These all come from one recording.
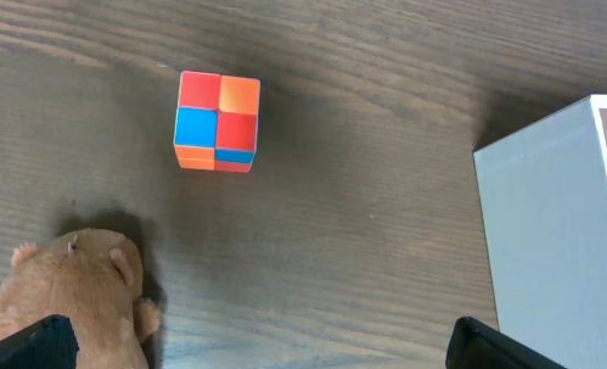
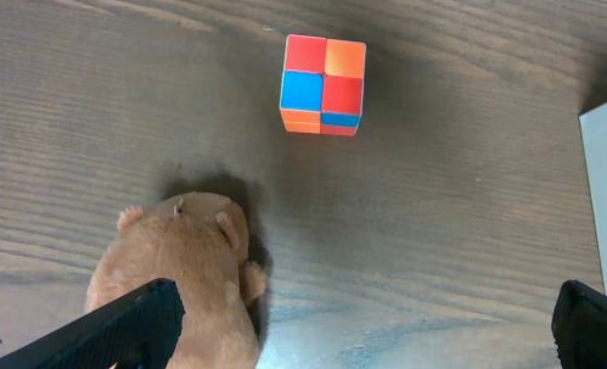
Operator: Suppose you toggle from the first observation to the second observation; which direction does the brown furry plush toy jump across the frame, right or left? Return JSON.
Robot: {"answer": "right"}
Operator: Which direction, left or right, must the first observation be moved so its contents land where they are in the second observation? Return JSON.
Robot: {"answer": "right"}
